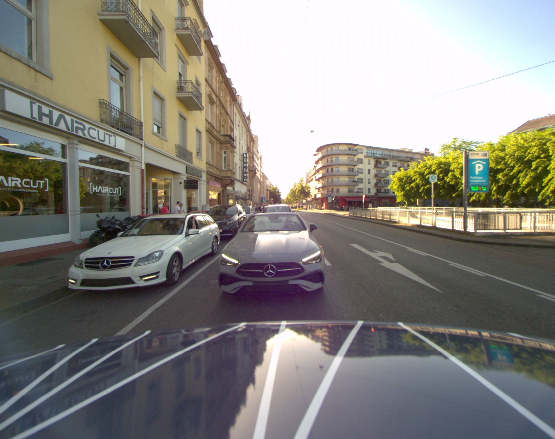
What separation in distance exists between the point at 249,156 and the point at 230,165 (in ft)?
73.3

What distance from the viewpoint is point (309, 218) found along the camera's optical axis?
84.1 feet

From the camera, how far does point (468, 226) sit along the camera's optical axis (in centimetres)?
1029

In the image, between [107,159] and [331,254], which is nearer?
[331,254]

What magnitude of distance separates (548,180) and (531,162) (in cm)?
320

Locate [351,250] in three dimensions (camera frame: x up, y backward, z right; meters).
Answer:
(-1.09, -8.04, 2.64)

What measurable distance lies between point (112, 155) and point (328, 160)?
59427mm

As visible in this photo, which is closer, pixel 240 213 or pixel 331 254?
pixel 331 254

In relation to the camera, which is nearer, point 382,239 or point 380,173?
point 382,239

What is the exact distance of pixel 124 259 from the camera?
4.23 meters

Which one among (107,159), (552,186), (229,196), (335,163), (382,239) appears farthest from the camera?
(335,163)

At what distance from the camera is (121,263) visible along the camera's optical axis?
4094 millimetres

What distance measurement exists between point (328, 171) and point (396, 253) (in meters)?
57.5

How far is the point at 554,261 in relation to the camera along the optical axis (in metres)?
6.57

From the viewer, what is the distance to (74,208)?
7484 mm

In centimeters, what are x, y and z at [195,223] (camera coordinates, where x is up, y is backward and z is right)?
(-10, -627, -225)

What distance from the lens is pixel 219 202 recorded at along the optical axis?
80.1ft

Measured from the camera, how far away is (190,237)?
5.53 meters

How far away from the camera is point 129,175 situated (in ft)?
33.7

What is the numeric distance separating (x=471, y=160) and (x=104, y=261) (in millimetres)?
14360

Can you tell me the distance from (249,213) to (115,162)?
32.3 ft

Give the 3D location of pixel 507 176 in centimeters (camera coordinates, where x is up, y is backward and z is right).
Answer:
(376, -1907, 2017)

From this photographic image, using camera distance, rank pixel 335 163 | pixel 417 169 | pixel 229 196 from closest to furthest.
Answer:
pixel 229 196 < pixel 417 169 < pixel 335 163
